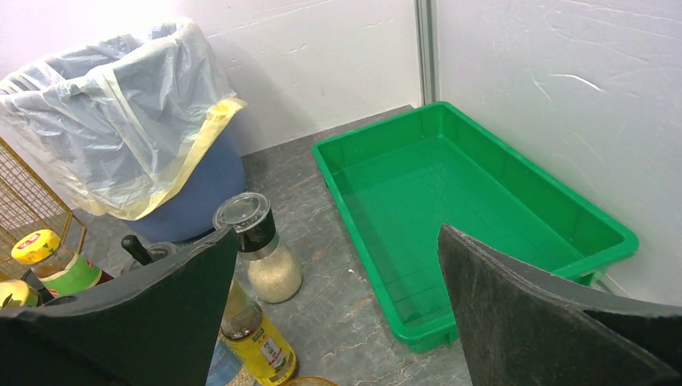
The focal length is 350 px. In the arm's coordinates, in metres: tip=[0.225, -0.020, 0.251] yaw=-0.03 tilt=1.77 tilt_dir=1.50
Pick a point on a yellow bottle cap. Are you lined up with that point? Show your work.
Yellow bottle cap: pixel (34, 248)
Spot straight below the gripper: below the image
Gap right in the image ≈ -0.280 m
Gap up in the image ≈ 0.095 m
Image right, in the arm's axes = (cos(yaw), sin(yaw)) = (cos(-0.03), sin(-0.03)) = (1.000, -0.030)
Image up, in the arm's axes = (-sin(yaw), cos(yaw)) = (0.030, 1.000)
Move = gap right × image right + gap up × image up = -0.280 × (1.000, -0.030) + 0.095 × (0.030, 1.000) = (-0.277, 0.103) m
New position = tip + move = (0.225, -0.020) + (-0.277, 0.103) = (-0.052, 0.083) m
Distance to move = √((-0.277)² + 0.103²) = 0.296 m
Lined up (within 0.02 m)? 0.296 ≥ 0.02, so no
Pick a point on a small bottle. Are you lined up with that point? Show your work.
Small bottle: pixel (67, 273)
Spot straight below the gripper: below the image
Gap right in the image ≈ -0.273 m
Gap up in the image ≈ 0.093 m
Image right, in the arm's axes = (cos(yaw), sin(yaw)) = (cos(-0.03), sin(-0.03)) = (1.000, -0.030)
Image up, in the arm's axes = (-sin(yaw), cos(yaw)) = (0.030, 1.000)
Move = gap right × image right + gap up × image up = -0.273 × (1.000, -0.030) + 0.093 × (0.030, 1.000) = (-0.270, 0.101) m
New position = tip + move = (0.225, -0.020) + (-0.270, 0.101) = (-0.045, 0.081) m
Distance to move = √((-0.270)² + 0.101²) = 0.288 m
Lined up (within 0.02 m)? 0.288 ≥ 0.02, so no
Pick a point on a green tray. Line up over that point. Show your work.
Green tray: pixel (420, 170)
Spot straight below the gripper: below the image
Gap right in the image ≈ 0.079 m
Gap up in the image ≈ 0.355 m
Image right, in the arm's axes = (cos(yaw), sin(yaw)) = (cos(-0.03), sin(-0.03)) = (1.000, -0.030)
Image up, in the arm's axes = (-sin(yaw), cos(yaw)) = (0.030, 1.000)
Move = gap right × image right + gap up × image up = 0.079 × (1.000, -0.030) + 0.355 × (0.030, 1.000) = (0.090, 0.353) m
New position = tip + move = (0.225, -0.020) + (0.090, 0.353) = (0.315, 0.333) m
Distance to move = √(0.090² + 0.353²) = 0.364 m
Lined up to begin with (within 0.02 m)? 0.364 ≥ 0.02, so no
